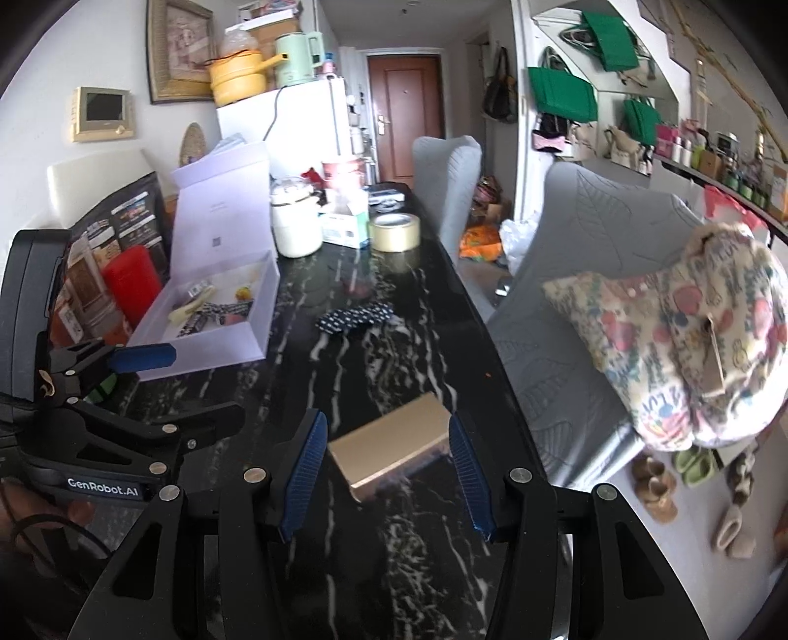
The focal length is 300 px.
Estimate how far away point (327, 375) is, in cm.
33.9
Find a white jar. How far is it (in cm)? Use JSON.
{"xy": [296, 227], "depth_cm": 54.0}
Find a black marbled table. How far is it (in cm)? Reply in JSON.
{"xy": [394, 552], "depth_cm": 18.8}
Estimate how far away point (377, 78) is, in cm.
276.5
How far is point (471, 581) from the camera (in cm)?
16.3
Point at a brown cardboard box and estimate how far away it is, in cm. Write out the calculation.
Position in the image: (394, 443)
Edge pixels: (381, 416), (410, 473)
Size in the image = sqrt((410 - 381)^2 + (473 - 416)^2) = 64 px
True size ≈ 5.2 cm
Depth = focal length * true size / size in the image = 300 * 5.2 / 64 = 24.4 cm
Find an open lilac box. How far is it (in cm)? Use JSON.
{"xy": [207, 355], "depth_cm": 34.5}
